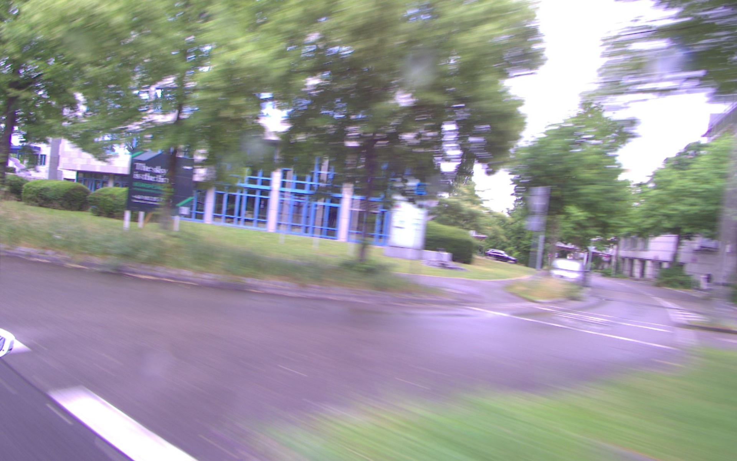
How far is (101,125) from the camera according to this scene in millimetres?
10349

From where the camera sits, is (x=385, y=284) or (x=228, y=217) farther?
(x=228, y=217)

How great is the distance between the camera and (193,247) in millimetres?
10305

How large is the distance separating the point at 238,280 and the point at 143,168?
13.4m

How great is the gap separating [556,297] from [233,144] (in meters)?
12.6

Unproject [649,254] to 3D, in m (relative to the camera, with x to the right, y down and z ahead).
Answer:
(35.42, 1.74, 48.06)

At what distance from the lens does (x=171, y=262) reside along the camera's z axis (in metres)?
9.65

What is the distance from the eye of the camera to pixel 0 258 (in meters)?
9.41

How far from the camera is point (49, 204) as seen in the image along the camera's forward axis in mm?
27020

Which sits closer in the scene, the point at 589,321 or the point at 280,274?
the point at 280,274

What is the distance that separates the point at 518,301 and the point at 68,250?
44.1 ft

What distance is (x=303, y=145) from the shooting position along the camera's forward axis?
46.1ft

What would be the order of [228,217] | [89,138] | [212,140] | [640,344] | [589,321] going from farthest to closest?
[228,217] → [212,140] → [589,321] → [89,138] → [640,344]

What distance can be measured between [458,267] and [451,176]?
28.7ft

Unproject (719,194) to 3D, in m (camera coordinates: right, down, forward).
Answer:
(19.79, -2.51, 21.47)

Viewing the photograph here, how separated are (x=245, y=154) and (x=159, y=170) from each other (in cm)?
1178

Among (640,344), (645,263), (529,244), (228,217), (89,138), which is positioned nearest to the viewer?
(640,344)

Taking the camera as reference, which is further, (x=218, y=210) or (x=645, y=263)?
(x=645, y=263)

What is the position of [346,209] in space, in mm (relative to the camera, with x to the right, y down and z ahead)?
(-1778, -2273, 28547)

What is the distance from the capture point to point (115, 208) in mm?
24173

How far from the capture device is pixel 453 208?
28272 mm

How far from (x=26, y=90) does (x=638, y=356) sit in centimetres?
1910

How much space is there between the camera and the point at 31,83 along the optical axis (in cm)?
1185
